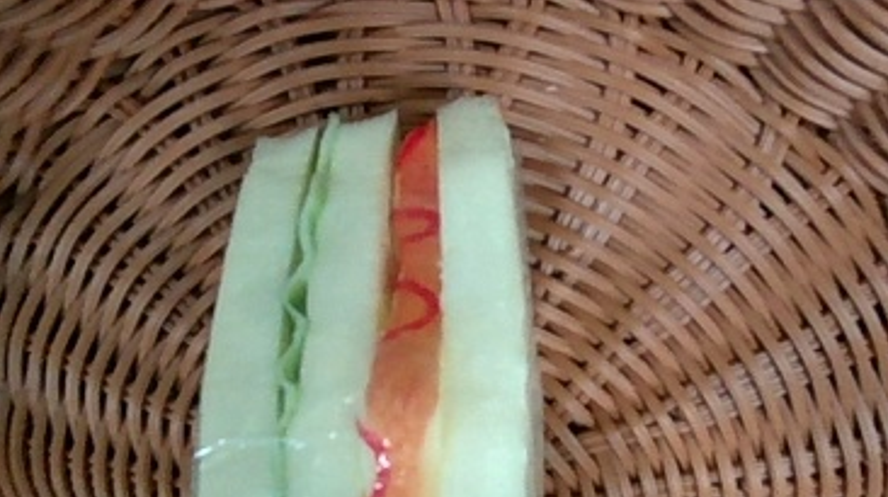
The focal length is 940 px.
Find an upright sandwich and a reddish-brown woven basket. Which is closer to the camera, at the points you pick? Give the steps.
Upright sandwich: pixel (362, 466), depth: about 12.7 cm
Reddish-brown woven basket: pixel (867, 272), depth: about 17.5 cm
Depths: 12.7 < 17.5
Closer to the camera: upright sandwich
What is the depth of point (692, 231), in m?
0.175
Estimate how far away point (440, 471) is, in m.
0.126
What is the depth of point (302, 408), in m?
0.132
